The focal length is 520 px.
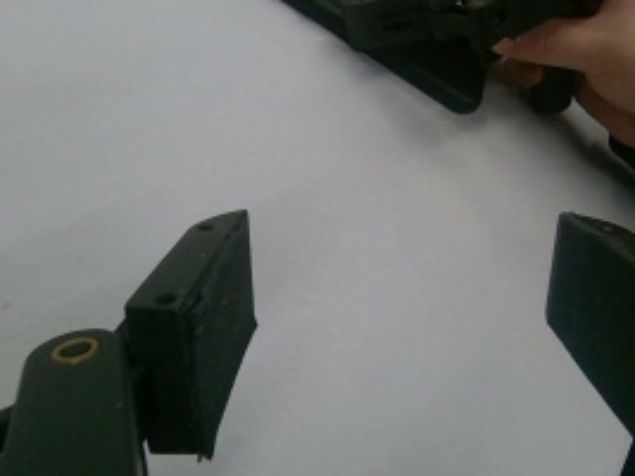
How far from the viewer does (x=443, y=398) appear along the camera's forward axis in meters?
0.19

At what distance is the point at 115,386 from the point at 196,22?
0.651 ft

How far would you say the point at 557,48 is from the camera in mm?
247

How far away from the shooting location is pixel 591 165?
1.013 ft

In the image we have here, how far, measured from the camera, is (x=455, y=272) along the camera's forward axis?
22.0 cm

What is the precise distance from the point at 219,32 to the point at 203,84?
0.110 feet

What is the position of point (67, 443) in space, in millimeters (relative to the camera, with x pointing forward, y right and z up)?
(54, -26, -21)

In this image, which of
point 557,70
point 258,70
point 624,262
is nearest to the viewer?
point 624,262

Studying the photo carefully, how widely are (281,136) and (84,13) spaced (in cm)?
8.8

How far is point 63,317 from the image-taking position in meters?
0.15

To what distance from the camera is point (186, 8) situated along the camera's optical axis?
22.8 cm

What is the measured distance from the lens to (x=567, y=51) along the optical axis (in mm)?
247

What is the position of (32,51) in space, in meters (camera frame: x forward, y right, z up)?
(0.186, -0.099, 0.065)

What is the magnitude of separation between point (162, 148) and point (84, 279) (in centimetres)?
5.7

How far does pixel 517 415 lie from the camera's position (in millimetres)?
197

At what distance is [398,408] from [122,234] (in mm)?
109

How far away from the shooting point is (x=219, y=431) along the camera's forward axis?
15.1cm

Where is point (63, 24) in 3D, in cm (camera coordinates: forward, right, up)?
(19.7, -9.4, 7.9)

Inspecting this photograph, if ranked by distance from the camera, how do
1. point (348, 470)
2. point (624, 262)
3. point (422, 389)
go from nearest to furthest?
point (624, 262) < point (348, 470) < point (422, 389)

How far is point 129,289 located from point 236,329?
0.08 m

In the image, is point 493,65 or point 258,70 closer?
point 258,70

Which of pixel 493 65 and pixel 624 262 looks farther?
pixel 493 65
